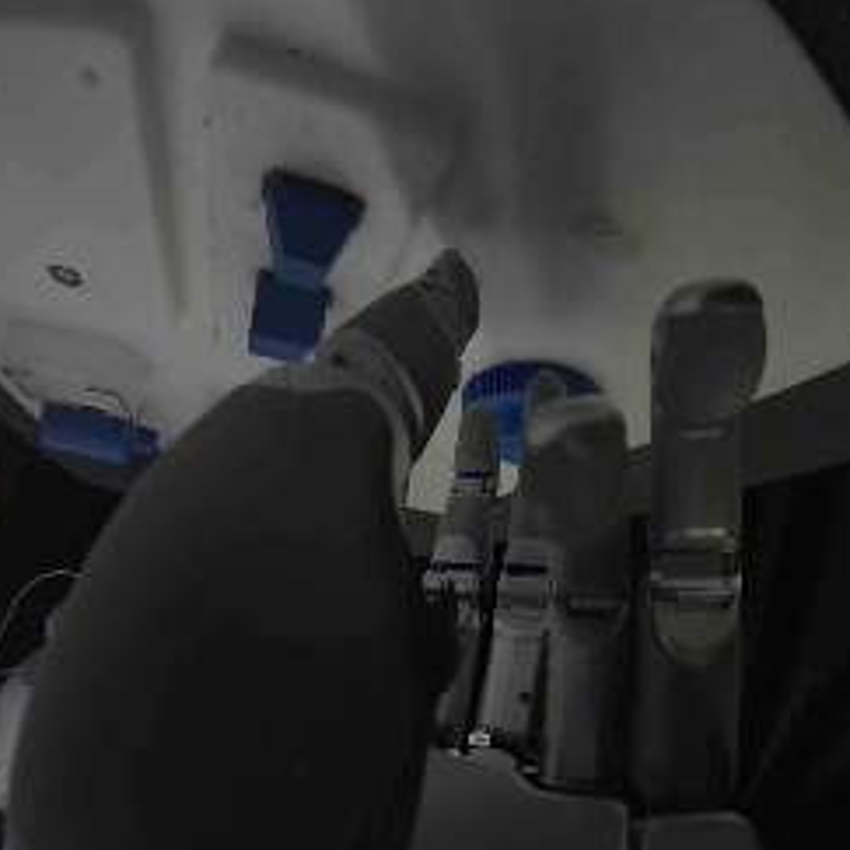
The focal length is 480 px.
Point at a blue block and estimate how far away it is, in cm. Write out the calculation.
Location: (309, 225)
Edge pixels: (268, 222), (344, 247)
Size in the image = sqrt((344 - 268)**2 + (247 - 222)**2) = 80 px
Real size ~ 1.9 cm
Distance = focal length * real size / size in the image = 480 * 1.9 / 80 = 11.4 cm
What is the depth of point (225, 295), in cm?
15.1
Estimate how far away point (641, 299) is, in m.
0.14
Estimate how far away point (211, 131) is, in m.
0.10
